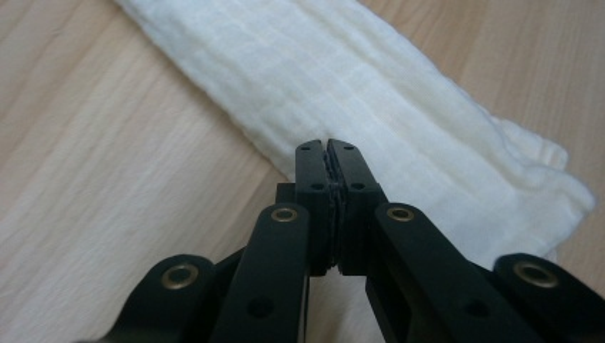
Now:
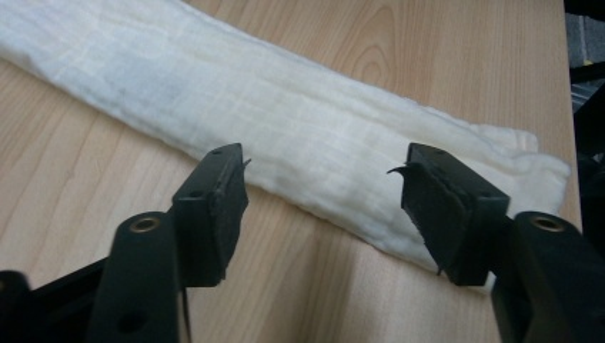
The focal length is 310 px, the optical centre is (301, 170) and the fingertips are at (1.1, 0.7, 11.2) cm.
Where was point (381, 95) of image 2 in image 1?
[389, 32]
